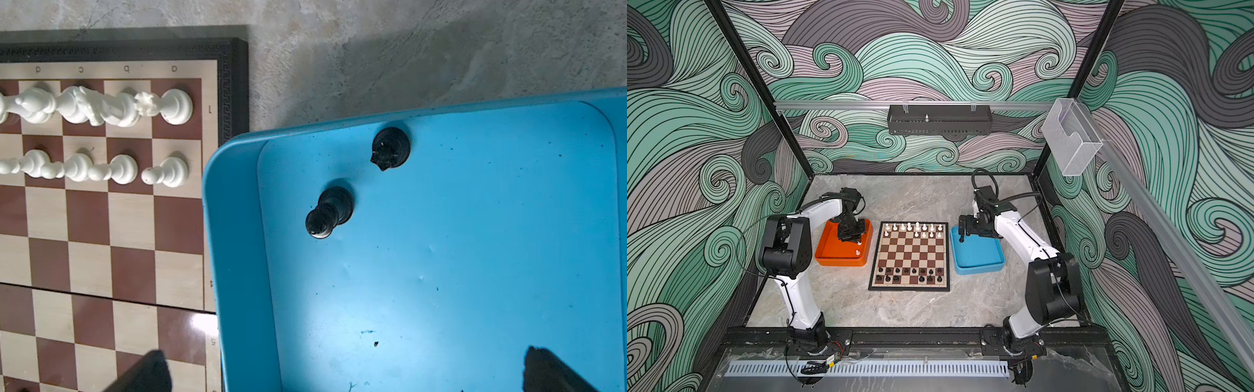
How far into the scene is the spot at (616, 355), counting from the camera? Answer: 171mm.
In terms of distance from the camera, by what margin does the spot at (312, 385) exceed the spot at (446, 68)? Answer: 51mm.
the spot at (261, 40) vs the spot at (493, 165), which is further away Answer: The spot at (261, 40).
